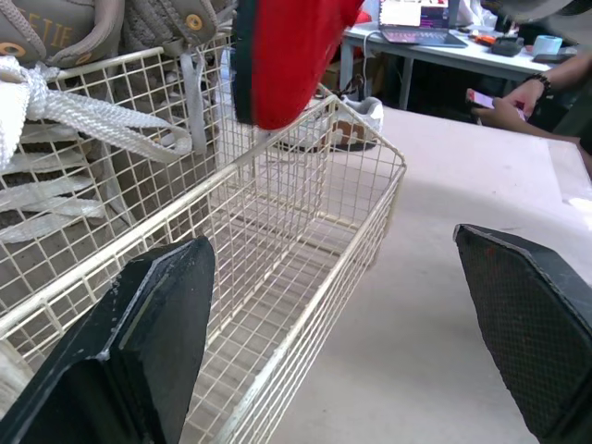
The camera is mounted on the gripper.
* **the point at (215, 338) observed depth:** 26.1 centimetres.
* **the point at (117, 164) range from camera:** 21.8 centimetres.
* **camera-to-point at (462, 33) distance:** 126.9 centimetres.
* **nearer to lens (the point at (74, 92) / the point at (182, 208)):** The point at (182, 208).
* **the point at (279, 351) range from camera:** 14.4 centimetres.
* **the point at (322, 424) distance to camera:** 21.5 centimetres.
